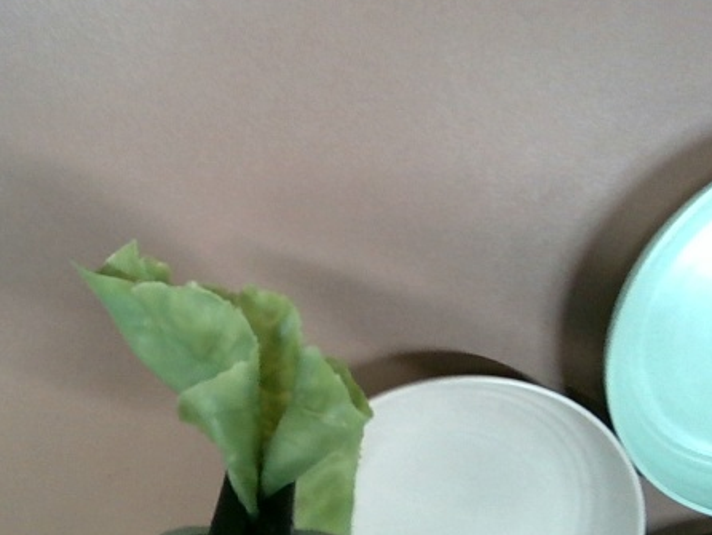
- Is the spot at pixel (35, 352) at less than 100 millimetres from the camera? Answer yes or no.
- No.
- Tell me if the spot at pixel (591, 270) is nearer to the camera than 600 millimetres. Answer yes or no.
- Yes.
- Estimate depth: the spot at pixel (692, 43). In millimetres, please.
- 287 millimetres.
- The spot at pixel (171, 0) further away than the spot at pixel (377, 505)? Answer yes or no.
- No.
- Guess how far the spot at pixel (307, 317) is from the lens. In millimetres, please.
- 300 millimetres.
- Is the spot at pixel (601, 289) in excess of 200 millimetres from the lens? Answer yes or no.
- Yes.
